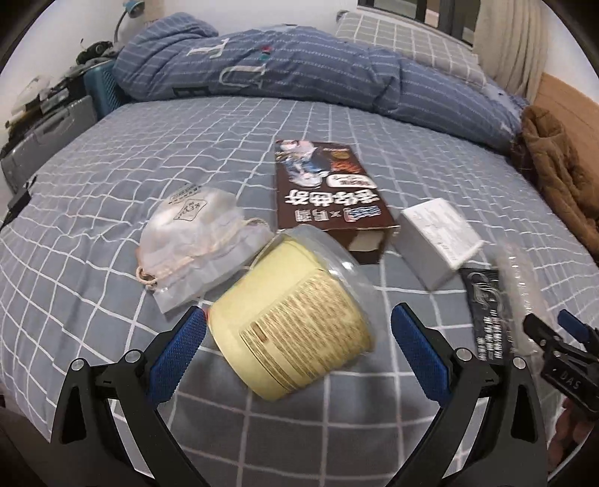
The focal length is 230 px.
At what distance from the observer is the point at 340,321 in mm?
97

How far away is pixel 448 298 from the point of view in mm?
176

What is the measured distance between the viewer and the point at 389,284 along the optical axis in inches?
7.23

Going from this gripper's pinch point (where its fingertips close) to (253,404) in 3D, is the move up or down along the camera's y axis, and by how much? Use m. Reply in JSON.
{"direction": "down", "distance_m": 0.064}

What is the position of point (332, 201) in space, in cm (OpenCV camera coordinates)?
(2.7, -3.5, 17.5)

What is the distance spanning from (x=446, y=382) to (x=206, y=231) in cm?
17.0

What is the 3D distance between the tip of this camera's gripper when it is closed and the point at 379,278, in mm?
90

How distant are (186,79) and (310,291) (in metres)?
0.826

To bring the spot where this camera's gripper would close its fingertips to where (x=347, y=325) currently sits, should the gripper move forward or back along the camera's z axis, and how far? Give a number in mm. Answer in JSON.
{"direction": "back", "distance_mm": 34}

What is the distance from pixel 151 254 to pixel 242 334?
4.18 inches

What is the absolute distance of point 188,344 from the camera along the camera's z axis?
0.294 feet

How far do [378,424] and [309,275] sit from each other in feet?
0.358

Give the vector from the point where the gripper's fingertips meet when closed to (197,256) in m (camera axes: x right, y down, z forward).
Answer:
(-0.071, -0.027, 0.024)

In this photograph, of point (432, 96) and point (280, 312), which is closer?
point (280, 312)

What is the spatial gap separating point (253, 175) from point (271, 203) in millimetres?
63

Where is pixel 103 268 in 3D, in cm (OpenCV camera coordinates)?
(-18.0, 2.1, 15.7)

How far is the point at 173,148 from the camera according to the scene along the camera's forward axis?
1.095ft

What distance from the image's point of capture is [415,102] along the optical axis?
51.9 cm

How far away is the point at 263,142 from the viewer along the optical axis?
0.353 metres

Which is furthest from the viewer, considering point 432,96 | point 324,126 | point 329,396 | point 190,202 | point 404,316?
point 432,96

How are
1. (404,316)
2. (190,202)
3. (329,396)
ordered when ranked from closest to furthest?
(404,316) < (329,396) < (190,202)

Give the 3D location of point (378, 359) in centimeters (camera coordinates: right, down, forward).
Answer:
(5.6, 7.9, 14.0)

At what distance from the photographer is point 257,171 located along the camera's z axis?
0.284m

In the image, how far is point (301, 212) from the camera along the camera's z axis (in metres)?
0.166

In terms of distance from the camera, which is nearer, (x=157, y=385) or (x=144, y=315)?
(x=157, y=385)

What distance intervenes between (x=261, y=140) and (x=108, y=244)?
287mm

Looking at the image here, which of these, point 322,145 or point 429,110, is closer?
point 322,145
